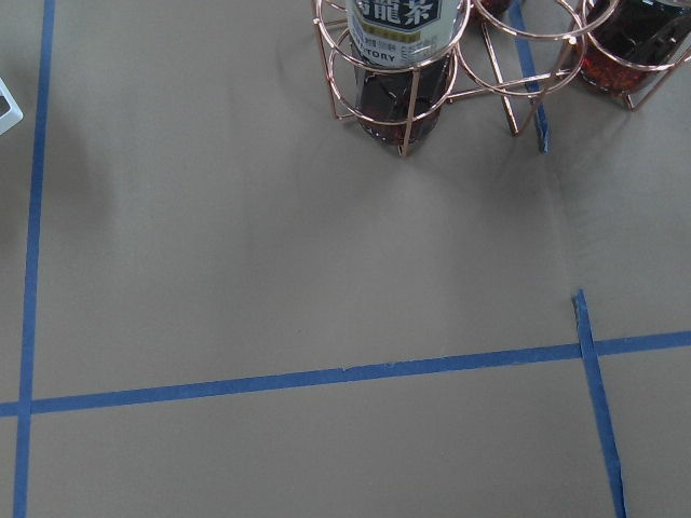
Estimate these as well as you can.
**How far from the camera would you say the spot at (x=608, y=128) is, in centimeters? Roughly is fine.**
Roughly 38 cm.

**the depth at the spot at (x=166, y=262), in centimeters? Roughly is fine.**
Roughly 38 cm.

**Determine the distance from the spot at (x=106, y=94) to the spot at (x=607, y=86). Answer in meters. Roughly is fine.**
Roughly 0.40 m.

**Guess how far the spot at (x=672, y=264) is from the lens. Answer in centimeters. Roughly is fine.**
Roughly 35 cm.

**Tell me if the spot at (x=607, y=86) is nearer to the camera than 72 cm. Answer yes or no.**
Yes.

